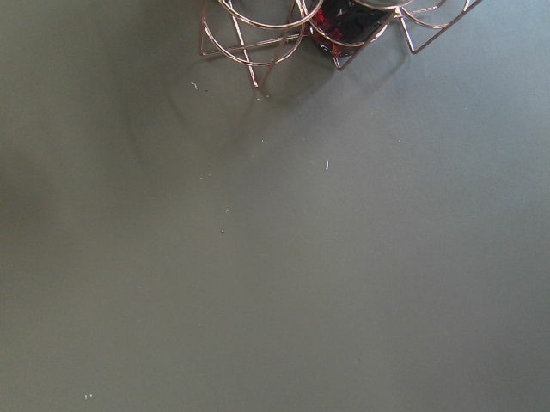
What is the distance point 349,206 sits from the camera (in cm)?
40.0

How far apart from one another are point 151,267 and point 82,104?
0.513ft

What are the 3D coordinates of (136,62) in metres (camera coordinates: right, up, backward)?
(-0.128, 0.134, -0.366)

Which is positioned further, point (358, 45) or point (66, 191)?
point (358, 45)

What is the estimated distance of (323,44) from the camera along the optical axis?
0.397m

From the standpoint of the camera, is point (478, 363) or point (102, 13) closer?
point (102, 13)

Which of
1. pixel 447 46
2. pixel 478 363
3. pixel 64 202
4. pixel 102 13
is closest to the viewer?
pixel 64 202

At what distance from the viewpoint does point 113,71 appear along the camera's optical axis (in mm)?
361

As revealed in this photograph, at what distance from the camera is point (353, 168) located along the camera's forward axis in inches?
15.96

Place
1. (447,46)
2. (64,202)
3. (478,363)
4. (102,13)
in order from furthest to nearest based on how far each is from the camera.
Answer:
(447,46)
(478,363)
(102,13)
(64,202)

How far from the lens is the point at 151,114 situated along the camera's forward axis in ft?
1.198

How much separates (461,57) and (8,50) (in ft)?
1.487

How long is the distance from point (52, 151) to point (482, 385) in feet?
1.561

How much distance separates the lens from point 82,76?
1.163 feet

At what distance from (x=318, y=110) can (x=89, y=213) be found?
23.5cm

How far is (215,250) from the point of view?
1.200 ft

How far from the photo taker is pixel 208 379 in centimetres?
35.4

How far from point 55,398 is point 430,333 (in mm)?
349

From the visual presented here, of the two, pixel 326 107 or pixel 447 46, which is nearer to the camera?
pixel 326 107

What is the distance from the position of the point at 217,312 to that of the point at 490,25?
442 mm

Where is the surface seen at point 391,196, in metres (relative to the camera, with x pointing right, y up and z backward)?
(0.119, 0.013, -0.412)

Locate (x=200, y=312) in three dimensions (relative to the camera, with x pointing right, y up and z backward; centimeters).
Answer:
(-6.7, -9.3, -35.8)

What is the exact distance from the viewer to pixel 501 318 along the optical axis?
0.428m
